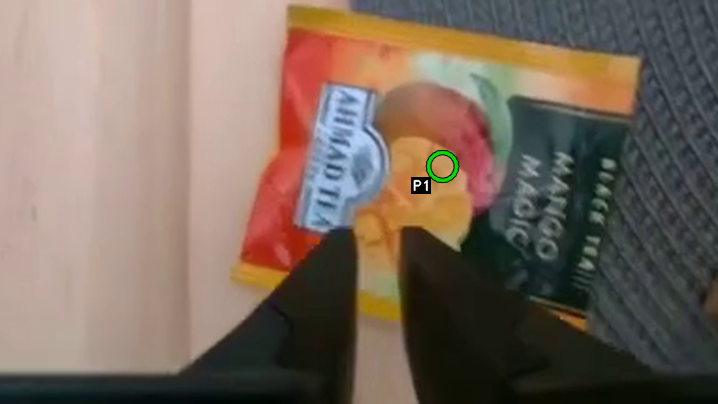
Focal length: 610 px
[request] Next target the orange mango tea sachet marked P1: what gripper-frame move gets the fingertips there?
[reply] 0.02 meters right, 0.01 meters up, 0.03 meters forward
